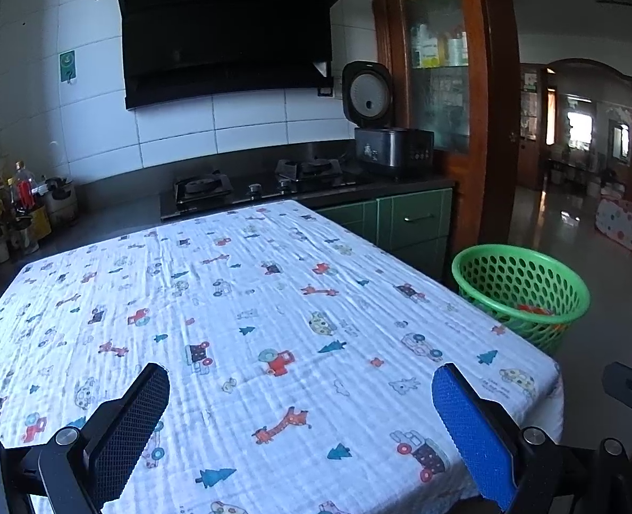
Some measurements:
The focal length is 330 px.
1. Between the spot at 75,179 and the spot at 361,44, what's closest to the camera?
The spot at 75,179
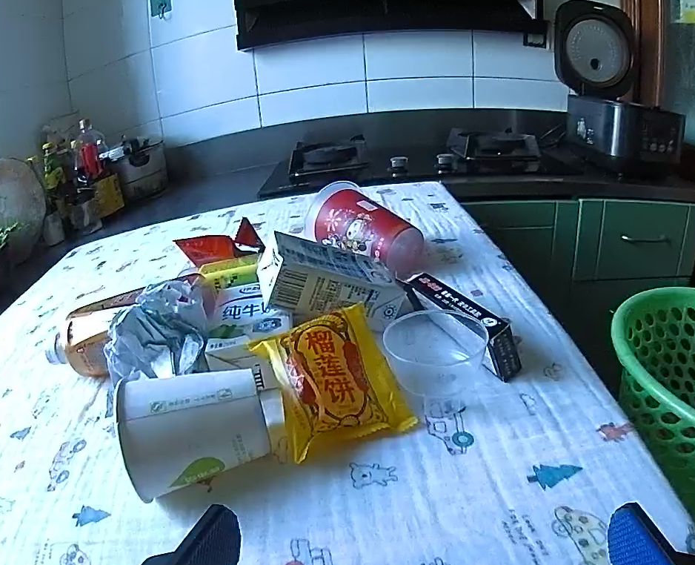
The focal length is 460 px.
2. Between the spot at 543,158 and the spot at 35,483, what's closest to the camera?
The spot at 35,483
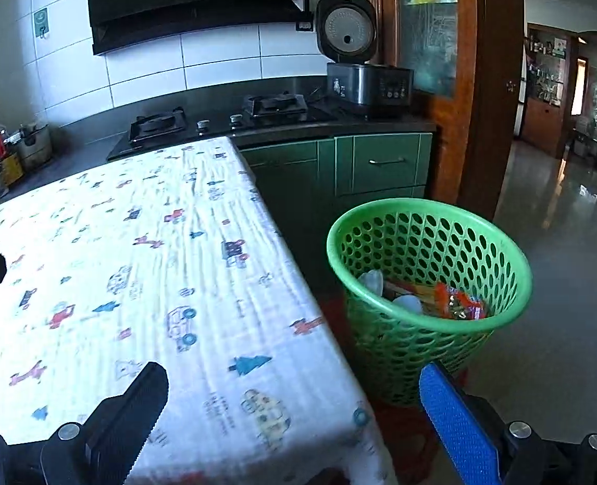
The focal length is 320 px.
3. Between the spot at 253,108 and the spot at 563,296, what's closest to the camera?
The spot at 253,108
